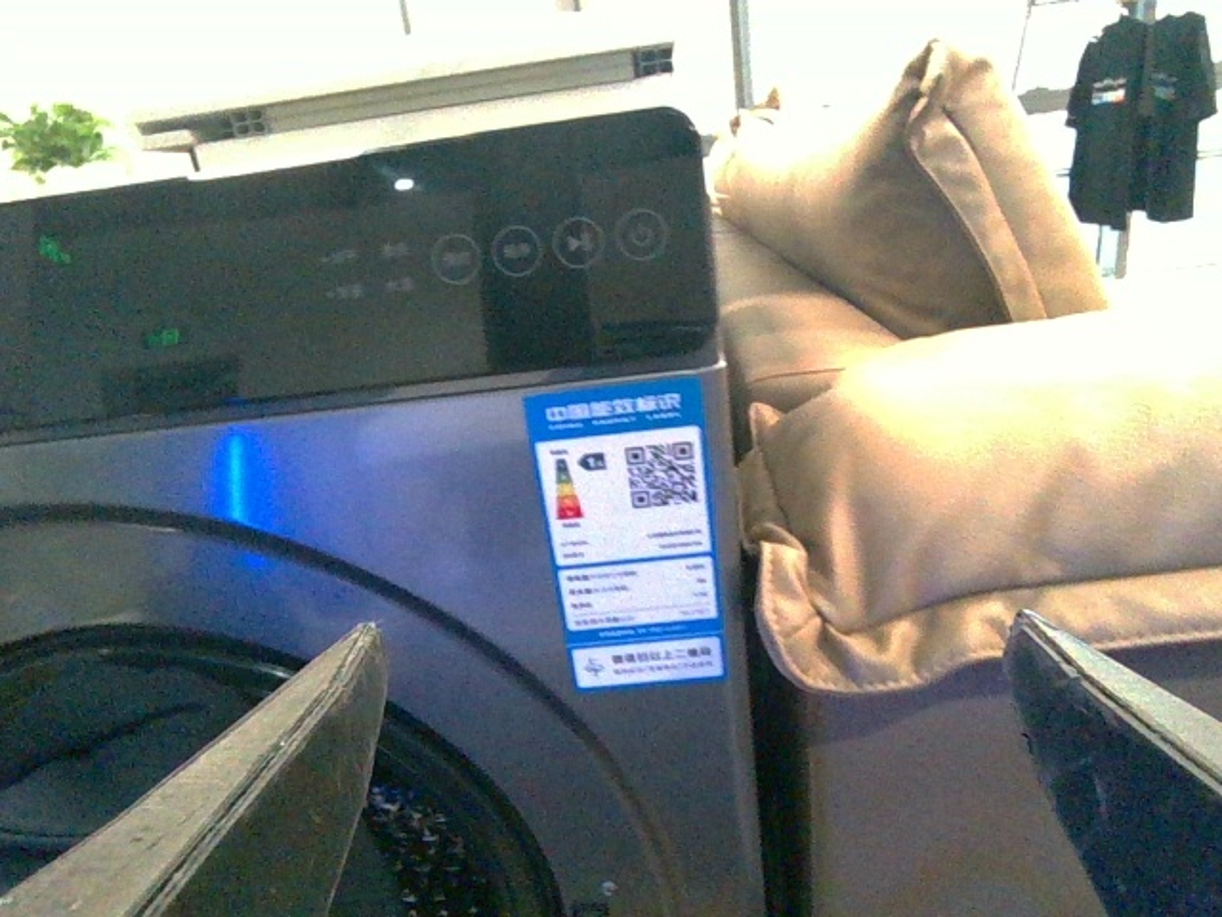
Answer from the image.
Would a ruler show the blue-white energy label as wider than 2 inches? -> yes
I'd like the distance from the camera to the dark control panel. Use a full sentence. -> The dark control panel has a depth from the camera of 10.8 inches.
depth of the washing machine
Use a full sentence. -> The camera depth at the washing machine is 12.2 inches.
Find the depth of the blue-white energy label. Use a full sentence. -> In camera coordinates, the blue-white energy label has a depth of 12.2 inches.
